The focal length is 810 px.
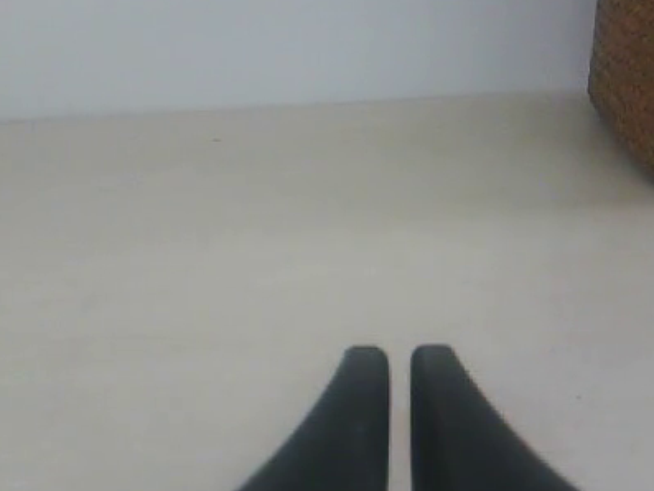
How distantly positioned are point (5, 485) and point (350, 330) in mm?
171

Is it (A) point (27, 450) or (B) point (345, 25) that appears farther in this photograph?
(B) point (345, 25)

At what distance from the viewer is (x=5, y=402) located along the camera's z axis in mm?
410

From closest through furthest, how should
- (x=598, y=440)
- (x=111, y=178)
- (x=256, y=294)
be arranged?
(x=598, y=440) < (x=256, y=294) < (x=111, y=178)

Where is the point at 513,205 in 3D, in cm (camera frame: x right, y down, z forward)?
(12.2, -2.6, 52.4)

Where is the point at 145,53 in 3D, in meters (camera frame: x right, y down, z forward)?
(-0.144, -0.154, 0.663)

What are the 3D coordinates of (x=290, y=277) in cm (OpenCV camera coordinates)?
(-2.1, 1.9, 47.7)

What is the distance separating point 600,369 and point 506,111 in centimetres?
30.7

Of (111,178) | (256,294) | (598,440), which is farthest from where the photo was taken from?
(111,178)

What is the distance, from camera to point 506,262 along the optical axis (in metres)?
0.471

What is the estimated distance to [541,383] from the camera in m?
0.386

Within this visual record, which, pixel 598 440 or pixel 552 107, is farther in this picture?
pixel 552 107

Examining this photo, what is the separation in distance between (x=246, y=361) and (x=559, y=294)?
17.4 cm

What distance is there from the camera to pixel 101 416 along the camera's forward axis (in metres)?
0.397

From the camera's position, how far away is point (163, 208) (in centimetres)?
55.4

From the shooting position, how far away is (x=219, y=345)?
16.97 inches

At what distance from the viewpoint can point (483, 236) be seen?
0.496 m

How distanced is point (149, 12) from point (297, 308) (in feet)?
1.030

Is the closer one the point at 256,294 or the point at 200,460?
the point at 200,460

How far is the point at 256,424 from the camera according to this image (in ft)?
1.253

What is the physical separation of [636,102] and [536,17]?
14.4cm

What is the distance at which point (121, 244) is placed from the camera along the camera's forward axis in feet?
1.708

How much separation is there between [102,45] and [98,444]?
0.379 metres
